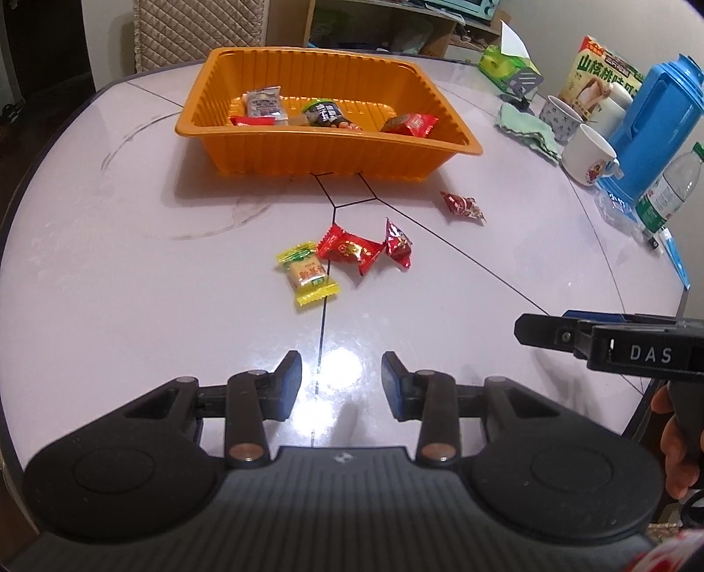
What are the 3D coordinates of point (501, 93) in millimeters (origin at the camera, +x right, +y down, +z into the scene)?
(359, -419, 596)

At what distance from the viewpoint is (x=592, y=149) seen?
1.258ft

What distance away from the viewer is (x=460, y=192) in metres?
0.343

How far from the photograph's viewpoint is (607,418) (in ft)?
0.745

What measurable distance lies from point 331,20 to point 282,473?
1552 mm

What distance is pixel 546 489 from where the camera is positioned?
0.042m

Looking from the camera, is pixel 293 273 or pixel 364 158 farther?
pixel 364 158

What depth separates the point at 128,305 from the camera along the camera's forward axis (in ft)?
0.674

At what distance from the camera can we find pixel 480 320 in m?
0.259

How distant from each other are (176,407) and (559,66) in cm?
146.8

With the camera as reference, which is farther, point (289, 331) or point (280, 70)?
point (280, 70)

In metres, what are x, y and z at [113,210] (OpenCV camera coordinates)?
(-0.214, -0.063, 0.245)

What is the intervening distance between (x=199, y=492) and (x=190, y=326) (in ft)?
0.602

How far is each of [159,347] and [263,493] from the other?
0.612ft

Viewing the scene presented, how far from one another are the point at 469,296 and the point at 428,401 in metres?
0.206

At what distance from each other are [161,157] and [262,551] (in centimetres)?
35.3

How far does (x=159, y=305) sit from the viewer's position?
211 mm

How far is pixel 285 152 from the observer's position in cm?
27.0

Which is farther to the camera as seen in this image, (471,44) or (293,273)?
(471,44)

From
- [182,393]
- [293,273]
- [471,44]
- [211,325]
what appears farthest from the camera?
[471,44]

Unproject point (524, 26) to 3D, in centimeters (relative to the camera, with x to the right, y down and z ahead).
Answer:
(76.3, -106.2, 91.1)

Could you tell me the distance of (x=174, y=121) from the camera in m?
0.325

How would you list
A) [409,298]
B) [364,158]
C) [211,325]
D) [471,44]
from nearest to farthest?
[211,325], [409,298], [364,158], [471,44]
